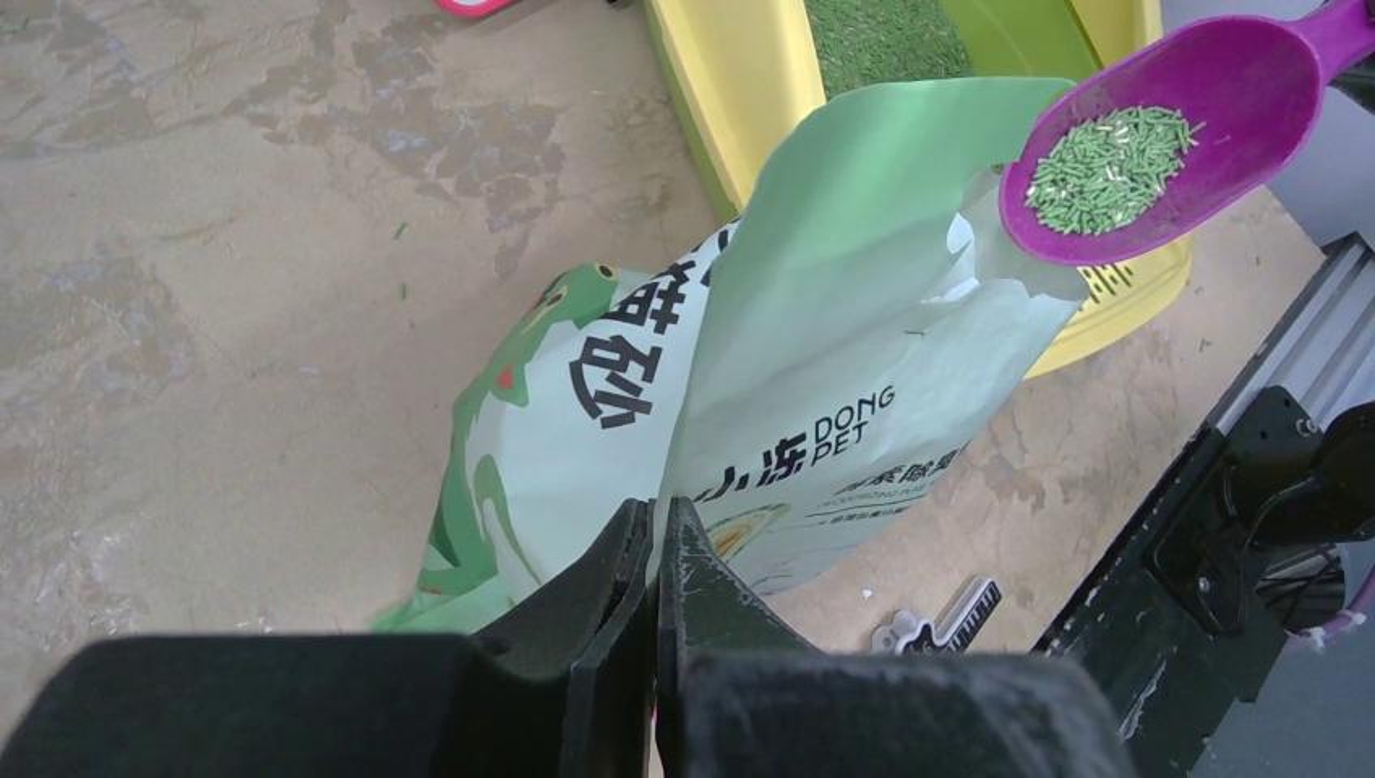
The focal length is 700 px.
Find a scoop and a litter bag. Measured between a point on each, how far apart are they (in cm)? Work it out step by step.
Scoop: at (1244, 68), depth ≈ 23.4 cm
Litter bag: at (771, 381), depth ≈ 14.6 cm
Difference in the image plane ≈ 20.2 cm
Depth difference = 23.4 − 14.6 = 8.8 cm
Straight-line distance = √(difference in the image plane² + depth difference²) = √(20.2² + 8.8²) = 22.0 cm
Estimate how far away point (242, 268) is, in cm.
34.7
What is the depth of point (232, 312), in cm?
34.0
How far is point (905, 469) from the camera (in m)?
0.212
